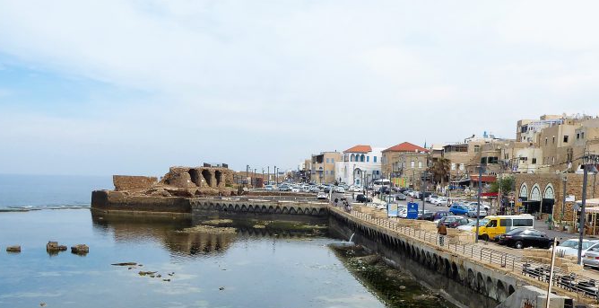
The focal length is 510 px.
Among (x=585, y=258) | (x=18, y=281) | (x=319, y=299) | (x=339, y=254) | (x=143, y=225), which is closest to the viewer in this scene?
(x=585, y=258)

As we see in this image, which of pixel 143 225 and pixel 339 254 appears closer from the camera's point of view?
pixel 339 254

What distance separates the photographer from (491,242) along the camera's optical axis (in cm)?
3571

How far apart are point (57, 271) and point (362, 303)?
25.2 metres

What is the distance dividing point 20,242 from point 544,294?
188ft

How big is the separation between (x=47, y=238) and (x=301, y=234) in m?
29.4

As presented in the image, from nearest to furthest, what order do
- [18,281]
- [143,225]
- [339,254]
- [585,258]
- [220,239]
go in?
[585,258]
[18,281]
[339,254]
[220,239]
[143,225]

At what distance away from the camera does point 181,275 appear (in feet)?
130

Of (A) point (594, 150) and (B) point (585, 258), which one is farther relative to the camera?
(A) point (594, 150)

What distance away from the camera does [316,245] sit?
55588mm

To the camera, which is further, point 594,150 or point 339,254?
point 594,150

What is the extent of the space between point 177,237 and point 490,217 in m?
37.4

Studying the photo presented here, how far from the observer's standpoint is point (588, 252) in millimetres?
26615

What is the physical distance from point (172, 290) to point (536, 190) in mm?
40104

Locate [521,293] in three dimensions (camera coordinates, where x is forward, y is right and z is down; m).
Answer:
(17.12, 7.75, 4.86)

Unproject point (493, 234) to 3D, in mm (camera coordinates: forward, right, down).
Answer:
(37141, 14558, 6056)

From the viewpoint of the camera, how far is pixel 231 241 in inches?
2323

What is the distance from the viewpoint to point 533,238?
1282 inches

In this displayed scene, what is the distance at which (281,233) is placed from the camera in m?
65.8

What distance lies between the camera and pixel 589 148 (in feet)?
205

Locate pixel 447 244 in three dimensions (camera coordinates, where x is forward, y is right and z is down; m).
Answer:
(31.83, 9.41, 5.78)

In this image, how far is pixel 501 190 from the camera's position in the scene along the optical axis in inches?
2856

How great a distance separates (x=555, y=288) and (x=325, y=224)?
59622mm
